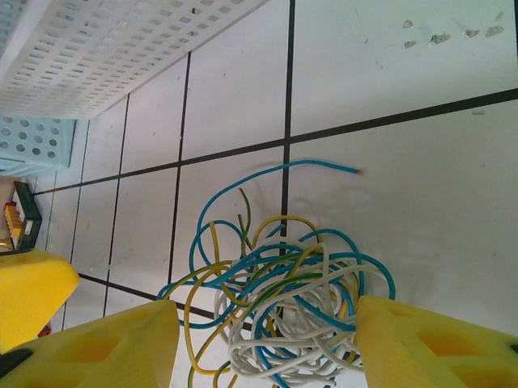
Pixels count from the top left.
> If the white basket at pixel column 76, row 54 were pushed a little toward the left edge of the frame, would it get farther from the centre?
(A) no (B) yes
B
> If this photo were mirrored left to right, would the part of the white basket at pixel column 76, row 54 end up on the right half?
(A) yes (B) no
A
> Which side edge of the frame is the pale blue basket at pixel column 35, row 145 closest to: left or right?
(A) right (B) left
B
